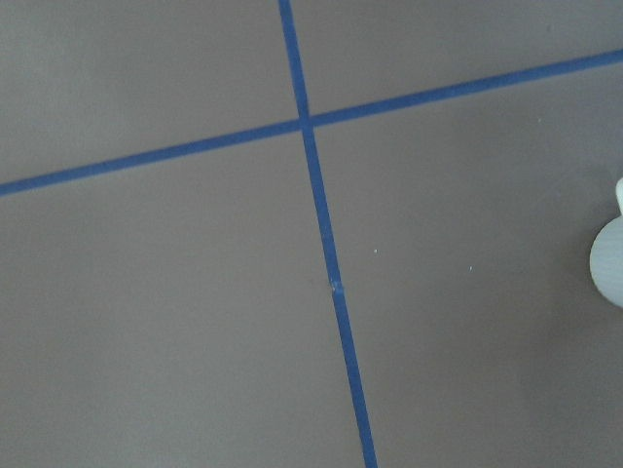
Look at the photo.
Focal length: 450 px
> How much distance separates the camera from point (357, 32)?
Roughly 36.7 cm.
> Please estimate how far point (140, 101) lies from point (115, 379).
Approximately 23.4 cm.
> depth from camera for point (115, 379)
It's about 38.1 cm away.
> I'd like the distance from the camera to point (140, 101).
Estimated at 37.7 cm.
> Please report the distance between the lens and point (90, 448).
About 38.4 cm from the camera.
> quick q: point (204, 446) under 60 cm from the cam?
Yes
